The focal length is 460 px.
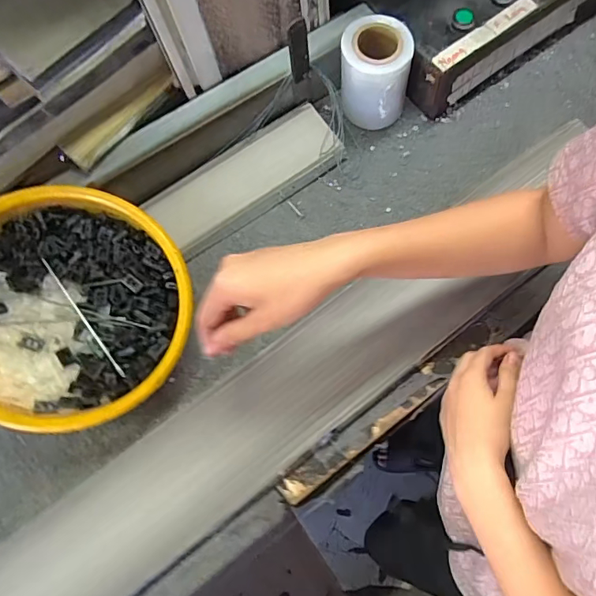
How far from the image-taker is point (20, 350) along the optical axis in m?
0.49

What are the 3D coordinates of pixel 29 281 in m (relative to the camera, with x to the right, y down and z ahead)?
(-0.263, -0.016, 0.496)

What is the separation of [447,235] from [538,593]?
0.28 m

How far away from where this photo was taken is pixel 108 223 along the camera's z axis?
509mm

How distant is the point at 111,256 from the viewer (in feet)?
1.66

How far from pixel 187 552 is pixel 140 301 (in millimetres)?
258

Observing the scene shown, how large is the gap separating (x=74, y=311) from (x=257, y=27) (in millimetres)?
371

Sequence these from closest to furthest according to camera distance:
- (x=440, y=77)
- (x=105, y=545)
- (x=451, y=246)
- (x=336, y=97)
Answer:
(x=451, y=246) < (x=105, y=545) < (x=440, y=77) < (x=336, y=97)

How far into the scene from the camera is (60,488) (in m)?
0.52

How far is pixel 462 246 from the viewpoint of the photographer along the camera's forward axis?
1.274 feet

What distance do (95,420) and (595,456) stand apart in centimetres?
42.5

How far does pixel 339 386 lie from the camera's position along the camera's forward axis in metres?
0.50

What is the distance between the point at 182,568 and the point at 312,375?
0.749 ft

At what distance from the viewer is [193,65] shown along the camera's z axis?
53.1 centimetres

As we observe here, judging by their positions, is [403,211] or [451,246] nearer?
[451,246]

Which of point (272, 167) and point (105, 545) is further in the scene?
point (272, 167)

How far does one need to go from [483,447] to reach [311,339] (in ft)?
0.70

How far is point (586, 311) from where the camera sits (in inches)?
9.77

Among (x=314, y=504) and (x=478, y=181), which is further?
(x=478, y=181)

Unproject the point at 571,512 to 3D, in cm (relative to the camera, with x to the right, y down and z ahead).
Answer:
(16.6, 13.0, 25.7)

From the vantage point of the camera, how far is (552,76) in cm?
62.7

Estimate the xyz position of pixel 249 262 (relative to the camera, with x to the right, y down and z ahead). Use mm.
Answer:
(-34, -27, 359)

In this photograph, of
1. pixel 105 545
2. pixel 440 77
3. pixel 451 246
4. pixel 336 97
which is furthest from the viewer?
pixel 336 97
